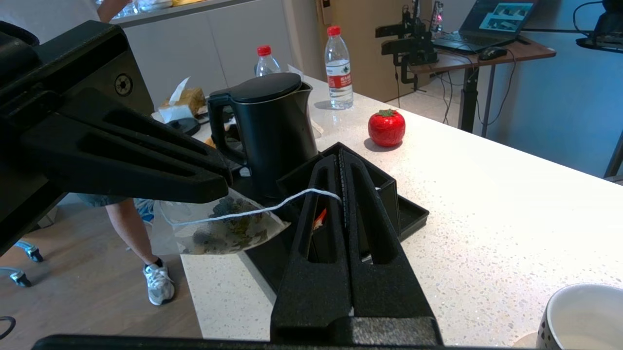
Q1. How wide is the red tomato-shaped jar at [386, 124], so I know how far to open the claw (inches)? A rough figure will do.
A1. 3 inches.

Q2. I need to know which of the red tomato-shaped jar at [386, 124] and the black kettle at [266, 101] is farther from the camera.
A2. The red tomato-shaped jar.

